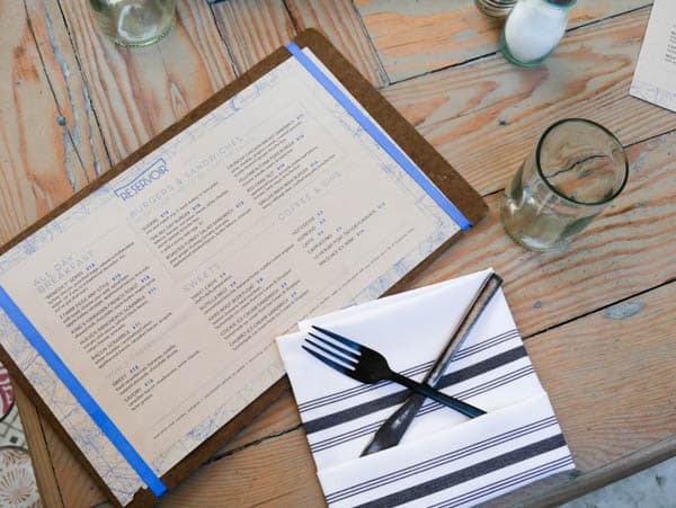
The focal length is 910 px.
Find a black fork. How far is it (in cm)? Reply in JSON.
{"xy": [373, 368], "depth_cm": 74.2}
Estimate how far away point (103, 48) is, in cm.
82.2
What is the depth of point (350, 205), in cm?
79.0
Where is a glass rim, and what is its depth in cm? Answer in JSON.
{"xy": [559, 192], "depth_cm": 74.8}
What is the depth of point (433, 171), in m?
0.808
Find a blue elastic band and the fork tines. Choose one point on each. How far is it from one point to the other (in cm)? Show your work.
Blue elastic band: at (381, 137), depth ≈ 81.2 cm
Fork tines: at (334, 349), depth ≈ 74.4 cm
Difference across the image ≈ 18.6 cm
Depth difference = 81.2 - 74.4 = 6.8 cm
Distance = sqrt(difference across the image^2 + depth difference^2) = sqrt(18.6^2 + 6.8^2) = 19.8 cm
